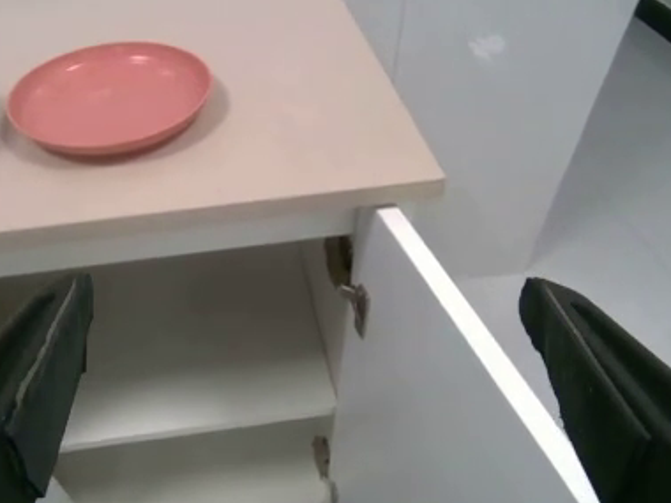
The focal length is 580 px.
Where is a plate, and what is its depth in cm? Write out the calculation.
Location: (112, 97)
Edges: (9, 98), (205, 98)
Size in pixels = 205 - 9 = 196 px
True size ≈ 16.8 cm
Distance from the camera = focal length × true size / size in pixels = 580 × 16.8 / 196 = 49.7 cm
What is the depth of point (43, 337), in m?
0.101
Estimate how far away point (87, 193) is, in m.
0.443
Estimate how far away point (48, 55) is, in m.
0.600
